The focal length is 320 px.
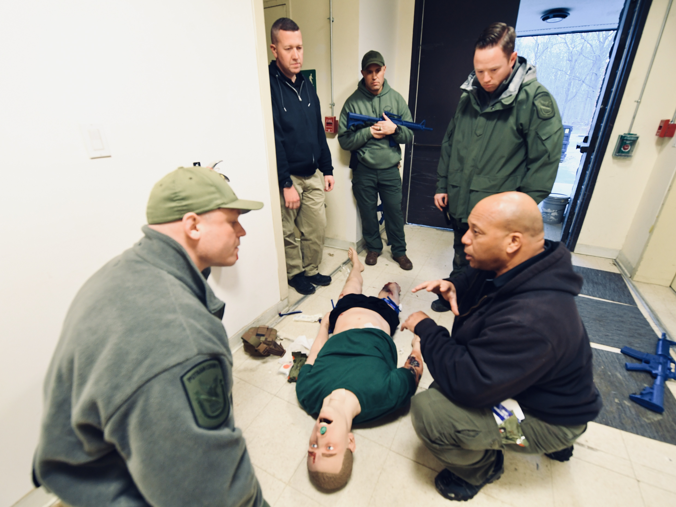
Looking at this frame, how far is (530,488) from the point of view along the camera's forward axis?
1198 millimetres

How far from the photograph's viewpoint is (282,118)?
2113mm

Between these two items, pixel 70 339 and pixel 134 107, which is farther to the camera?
pixel 134 107

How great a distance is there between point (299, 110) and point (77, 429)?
204cm

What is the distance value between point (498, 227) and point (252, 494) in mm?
1051

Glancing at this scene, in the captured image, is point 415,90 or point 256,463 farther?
point 415,90

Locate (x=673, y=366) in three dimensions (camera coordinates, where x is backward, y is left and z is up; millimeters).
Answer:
(-1662, -1848, -620)

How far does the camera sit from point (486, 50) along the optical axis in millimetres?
1632

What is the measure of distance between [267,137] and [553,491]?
2117 millimetres

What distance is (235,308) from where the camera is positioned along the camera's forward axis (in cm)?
189

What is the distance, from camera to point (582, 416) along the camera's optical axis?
1.02m

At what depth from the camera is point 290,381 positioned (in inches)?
66.8

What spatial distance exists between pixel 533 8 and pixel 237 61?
352cm

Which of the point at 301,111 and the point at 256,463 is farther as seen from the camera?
the point at 301,111

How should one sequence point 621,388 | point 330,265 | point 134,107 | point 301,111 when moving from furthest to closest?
point 330,265 → point 301,111 → point 621,388 → point 134,107

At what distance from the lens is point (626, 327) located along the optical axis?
1.99 m

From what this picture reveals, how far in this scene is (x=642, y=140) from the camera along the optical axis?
249cm

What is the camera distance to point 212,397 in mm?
666

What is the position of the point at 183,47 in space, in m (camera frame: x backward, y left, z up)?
(-1.37, 0.65, 0.87)

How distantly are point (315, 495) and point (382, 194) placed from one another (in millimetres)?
2204

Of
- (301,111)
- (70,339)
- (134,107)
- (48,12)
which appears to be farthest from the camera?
(301,111)

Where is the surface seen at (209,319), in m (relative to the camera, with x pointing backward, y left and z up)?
(-0.72, 0.28, -0.15)

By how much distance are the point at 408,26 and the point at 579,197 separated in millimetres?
2326
